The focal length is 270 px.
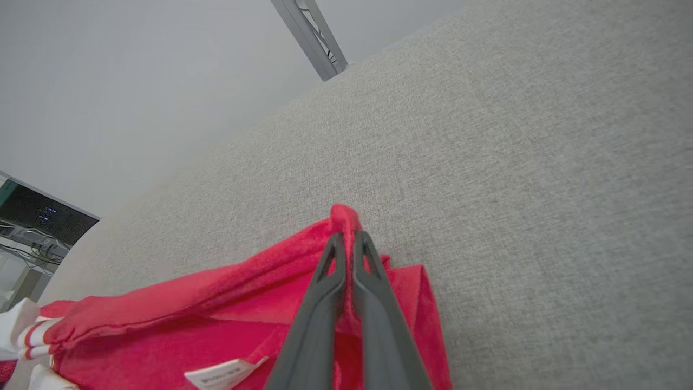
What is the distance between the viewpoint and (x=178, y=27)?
19.26 inches

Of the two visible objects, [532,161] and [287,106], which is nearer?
[532,161]

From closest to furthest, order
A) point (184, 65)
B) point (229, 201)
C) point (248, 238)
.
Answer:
point (248, 238), point (229, 201), point (184, 65)

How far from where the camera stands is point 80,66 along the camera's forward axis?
0.533 metres

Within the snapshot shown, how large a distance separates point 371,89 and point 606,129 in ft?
0.578

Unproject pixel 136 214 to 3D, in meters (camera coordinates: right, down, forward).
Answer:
(-0.300, -0.004, 0.379)

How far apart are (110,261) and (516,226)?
43.3 cm

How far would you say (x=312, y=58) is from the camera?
0.551m

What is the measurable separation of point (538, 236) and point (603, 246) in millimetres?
23

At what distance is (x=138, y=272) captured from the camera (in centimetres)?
27.0

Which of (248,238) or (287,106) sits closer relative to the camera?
(248,238)

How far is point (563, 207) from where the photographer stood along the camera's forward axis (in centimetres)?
11.7

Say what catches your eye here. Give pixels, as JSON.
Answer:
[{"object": "garment", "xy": [216, 286]}]

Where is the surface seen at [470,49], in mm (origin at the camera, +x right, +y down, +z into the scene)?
(98, -133, 207)

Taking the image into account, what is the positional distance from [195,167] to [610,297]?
1.372ft

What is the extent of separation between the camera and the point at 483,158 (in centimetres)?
14.8

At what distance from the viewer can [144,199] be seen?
0.406m

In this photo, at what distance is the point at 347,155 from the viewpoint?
0.204m
